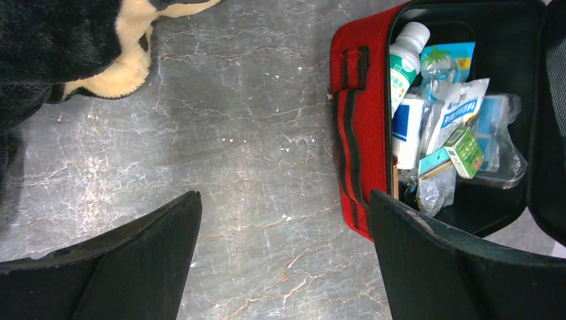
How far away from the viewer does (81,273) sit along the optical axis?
0.062 meters

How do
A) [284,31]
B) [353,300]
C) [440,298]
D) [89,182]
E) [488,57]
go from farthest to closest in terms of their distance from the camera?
[353,300] → [488,57] → [284,31] → [89,182] → [440,298]

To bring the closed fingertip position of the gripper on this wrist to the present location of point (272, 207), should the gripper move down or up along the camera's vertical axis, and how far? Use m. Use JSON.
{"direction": "down", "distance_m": 0.032}

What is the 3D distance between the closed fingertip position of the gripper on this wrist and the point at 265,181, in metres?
0.156

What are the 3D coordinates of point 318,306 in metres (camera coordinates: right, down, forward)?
(0.040, 0.187, 0.370)

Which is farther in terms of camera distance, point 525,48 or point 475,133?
point 475,133

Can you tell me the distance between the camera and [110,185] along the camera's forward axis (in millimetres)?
247

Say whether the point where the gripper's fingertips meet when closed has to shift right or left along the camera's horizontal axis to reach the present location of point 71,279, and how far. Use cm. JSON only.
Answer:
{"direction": "left", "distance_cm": 4.3}

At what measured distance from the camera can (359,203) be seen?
29.7 centimetres

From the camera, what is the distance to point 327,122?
0.319 m

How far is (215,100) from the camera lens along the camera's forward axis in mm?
267

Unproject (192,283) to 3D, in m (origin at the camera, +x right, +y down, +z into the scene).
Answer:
(-0.098, 0.126, 0.295)

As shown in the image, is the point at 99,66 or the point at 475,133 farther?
the point at 475,133

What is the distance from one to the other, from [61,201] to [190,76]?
0.487 feet

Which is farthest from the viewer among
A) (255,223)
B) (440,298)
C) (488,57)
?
(488,57)

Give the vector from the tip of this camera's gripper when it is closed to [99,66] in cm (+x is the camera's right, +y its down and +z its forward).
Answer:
(-10.1, -7.0, 0.7)

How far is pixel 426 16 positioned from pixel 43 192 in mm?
378

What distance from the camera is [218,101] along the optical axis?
269 millimetres

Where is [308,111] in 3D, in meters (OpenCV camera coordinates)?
(0.022, -0.053, 0.307)

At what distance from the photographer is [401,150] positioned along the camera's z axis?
315 mm

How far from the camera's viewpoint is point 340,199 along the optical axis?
34.8 centimetres

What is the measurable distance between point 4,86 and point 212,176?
0.166 meters

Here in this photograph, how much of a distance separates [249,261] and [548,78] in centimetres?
37.3

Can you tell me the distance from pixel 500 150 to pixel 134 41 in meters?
0.401

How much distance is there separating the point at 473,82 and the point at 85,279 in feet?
1.236

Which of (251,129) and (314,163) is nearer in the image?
(251,129)

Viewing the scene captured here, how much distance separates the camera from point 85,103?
228mm
